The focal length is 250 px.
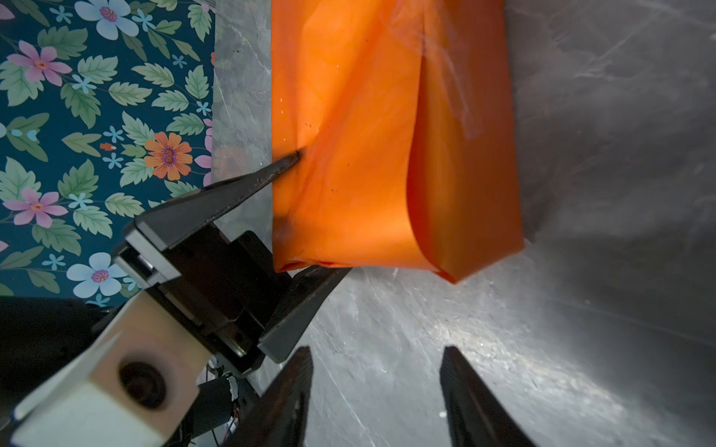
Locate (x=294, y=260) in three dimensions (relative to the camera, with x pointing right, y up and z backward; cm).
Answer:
(-4.3, -2.2, -13.2)

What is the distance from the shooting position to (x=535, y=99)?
5.04 inches

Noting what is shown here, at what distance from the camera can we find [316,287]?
153 mm

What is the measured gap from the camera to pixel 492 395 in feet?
0.212

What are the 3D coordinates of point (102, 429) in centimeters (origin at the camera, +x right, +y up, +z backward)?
(-8.2, -6.0, -7.5)

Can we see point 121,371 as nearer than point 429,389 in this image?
Yes

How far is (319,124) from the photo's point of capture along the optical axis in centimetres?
13.2

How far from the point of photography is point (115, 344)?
0.293ft

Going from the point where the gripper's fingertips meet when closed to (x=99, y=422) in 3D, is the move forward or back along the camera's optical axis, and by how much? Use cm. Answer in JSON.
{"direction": "back", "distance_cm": 2.0}

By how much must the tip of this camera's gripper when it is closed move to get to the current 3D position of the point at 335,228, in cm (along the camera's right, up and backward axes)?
(-1.4, 4.6, -0.2)

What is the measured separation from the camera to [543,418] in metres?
0.123

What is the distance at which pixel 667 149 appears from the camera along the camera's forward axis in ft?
0.316

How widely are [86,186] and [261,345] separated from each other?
0.651m

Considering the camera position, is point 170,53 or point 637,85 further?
point 170,53

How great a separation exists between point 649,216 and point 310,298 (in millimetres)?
163

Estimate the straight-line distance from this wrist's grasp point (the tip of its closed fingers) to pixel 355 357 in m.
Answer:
0.142

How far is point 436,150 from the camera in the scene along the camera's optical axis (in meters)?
0.078

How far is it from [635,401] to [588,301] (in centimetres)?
3.8

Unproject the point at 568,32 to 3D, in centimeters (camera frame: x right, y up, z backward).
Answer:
(9.2, 8.2, -11.9)

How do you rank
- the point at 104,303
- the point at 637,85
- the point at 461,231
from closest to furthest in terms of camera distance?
the point at 461,231 < the point at 637,85 < the point at 104,303

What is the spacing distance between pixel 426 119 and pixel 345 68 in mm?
58

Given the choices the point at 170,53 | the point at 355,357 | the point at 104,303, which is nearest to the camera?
the point at 355,357

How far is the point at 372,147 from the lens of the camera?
86 millimetres

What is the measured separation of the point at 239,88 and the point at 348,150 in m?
0.478

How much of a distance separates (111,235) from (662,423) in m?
0.812

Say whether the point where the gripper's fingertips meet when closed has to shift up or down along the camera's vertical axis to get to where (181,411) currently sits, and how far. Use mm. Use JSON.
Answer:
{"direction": "down", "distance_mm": 20}

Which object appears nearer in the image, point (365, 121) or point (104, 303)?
point (365, 121)
